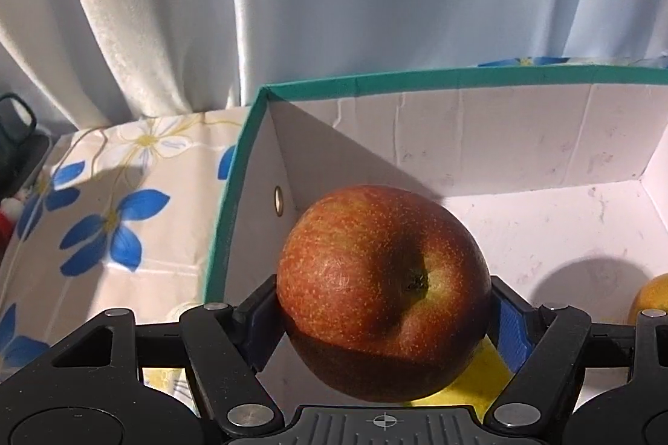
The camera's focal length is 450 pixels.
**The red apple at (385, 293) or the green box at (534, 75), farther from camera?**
The green box.

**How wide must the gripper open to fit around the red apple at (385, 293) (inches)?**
2.3 inches.

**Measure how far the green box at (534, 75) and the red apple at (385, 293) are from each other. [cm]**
19.7 centimeters.

